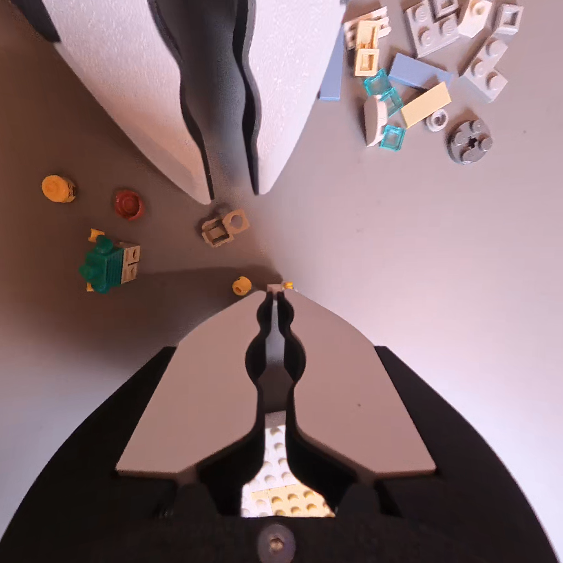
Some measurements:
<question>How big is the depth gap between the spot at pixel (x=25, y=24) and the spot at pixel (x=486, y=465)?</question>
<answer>Approx. 2.8 inches.</answer>
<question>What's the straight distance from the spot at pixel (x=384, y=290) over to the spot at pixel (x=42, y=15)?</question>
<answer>Approx. 5.5 inches.</answer>
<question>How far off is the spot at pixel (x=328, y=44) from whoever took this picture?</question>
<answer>Approx. 3.6 inches.</answer>
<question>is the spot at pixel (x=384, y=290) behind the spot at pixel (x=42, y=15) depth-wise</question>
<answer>Yep.</answer>
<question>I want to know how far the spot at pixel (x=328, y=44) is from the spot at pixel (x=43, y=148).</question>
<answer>Approx. 4.7 inches.</answer>
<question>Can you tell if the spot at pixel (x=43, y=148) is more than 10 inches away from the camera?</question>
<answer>Nope.</answer>
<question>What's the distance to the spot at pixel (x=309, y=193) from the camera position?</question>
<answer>Approx. 5.8 inches.</answer>
